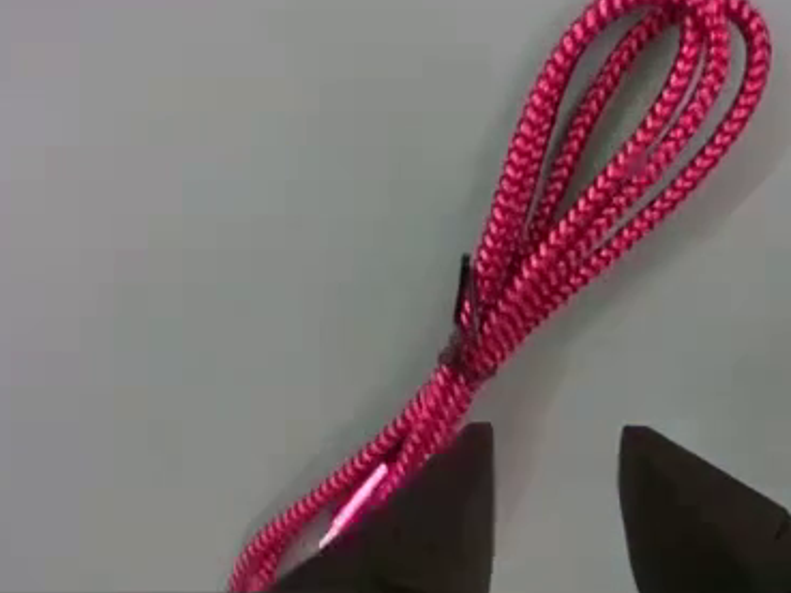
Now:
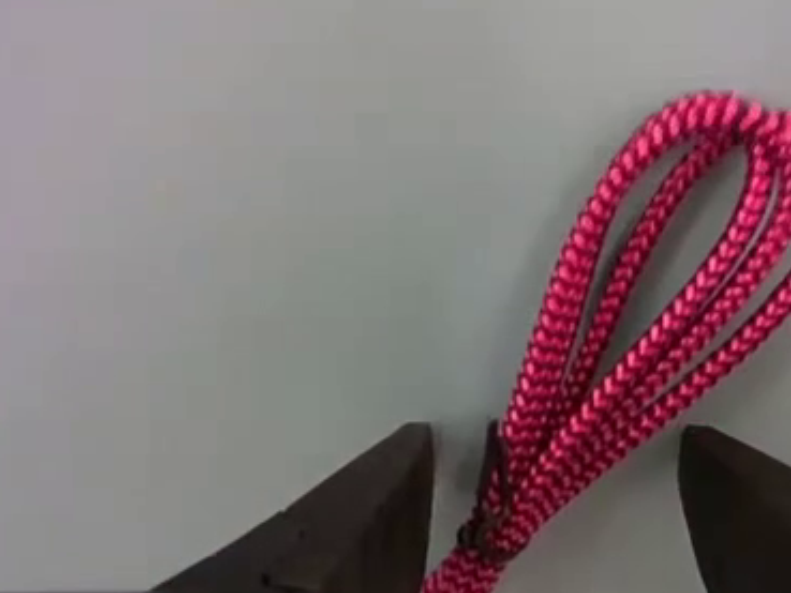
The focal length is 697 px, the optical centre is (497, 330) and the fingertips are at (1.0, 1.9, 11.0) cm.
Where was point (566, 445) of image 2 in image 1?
[527, 279]
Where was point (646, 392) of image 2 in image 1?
[595, 234]
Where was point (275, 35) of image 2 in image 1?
out of view
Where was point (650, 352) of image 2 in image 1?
[597, 198]
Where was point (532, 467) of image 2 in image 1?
[499, 299]
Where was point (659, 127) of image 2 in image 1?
[604, 1]
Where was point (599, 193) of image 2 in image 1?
[560, 48]
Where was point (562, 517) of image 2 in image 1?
[525, 346]
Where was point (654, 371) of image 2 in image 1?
[601, 215]
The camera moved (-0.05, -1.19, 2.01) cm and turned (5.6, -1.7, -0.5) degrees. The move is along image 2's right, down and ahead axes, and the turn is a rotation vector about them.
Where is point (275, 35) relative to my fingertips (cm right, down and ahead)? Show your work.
Match in image 1: out of view, so can't triangulate
Depth by eye ≈ 10.3 cm
Right of the camera = (x - centre x) · depth / focal length = (275 - 497) · 10.3 / 697 = -3.3 cm
Down from the camera = (y - centre y) · depth / focal length = (35 - 330) · 10.3 / 697 = -4.4 cm
From the fingertips = (right, down, depth) - fingertips = (-3.3, -4.4, 10.3) - (1.0, 1.9, 11.0) = (-4.3, -6.3, -0.7) cm
Between the fingers? no
